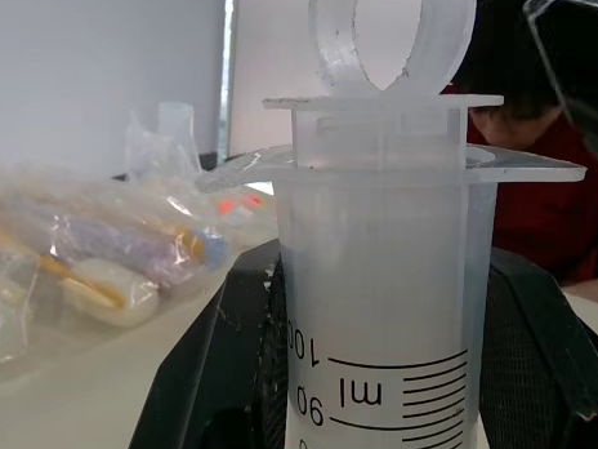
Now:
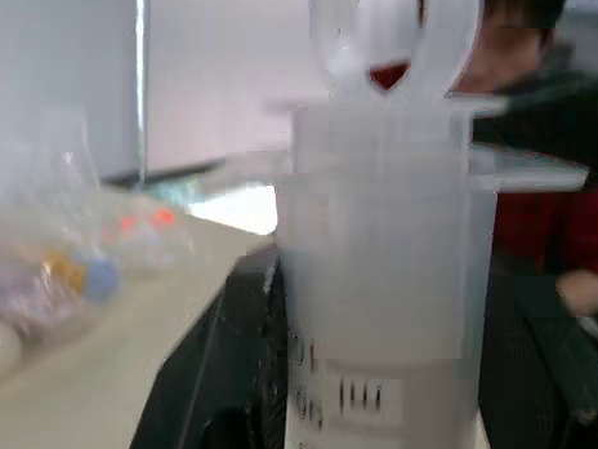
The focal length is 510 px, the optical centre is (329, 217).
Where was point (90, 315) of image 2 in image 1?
[207, 278]
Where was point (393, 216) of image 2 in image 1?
moved
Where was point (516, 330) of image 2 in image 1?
on the gripper
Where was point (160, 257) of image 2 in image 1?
[255, 234]
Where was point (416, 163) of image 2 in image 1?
moved
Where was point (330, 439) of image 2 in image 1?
moved
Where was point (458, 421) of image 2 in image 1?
on the gripper
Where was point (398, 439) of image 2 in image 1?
moved
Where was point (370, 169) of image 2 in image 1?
moved
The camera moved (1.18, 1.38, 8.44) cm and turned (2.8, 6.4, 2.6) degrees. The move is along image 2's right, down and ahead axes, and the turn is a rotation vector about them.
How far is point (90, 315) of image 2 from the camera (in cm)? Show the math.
Same point in image 1: (207, 278)
Lens distortion: small
Without the rotation = (207, 278) rotated by (-2.8, -6.4, -2.6) degrees = (147, 313)
Parallax in x = 147 - 90 = 57 px
Pixels from centre = 147 - 329 = -182 px
Depth = (focal length * move right - pixels from centre * move ahead) / parallax = (510 * 1.18 - (-182) * 8.44) / 57 = (601.8 - (-1536.08)) / 57 = 2137.88 / 57 = 37.5 cm
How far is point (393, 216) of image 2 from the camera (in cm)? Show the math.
Same point in image 1: it moved, so can't triangulate
Depth: about 7.3 cm
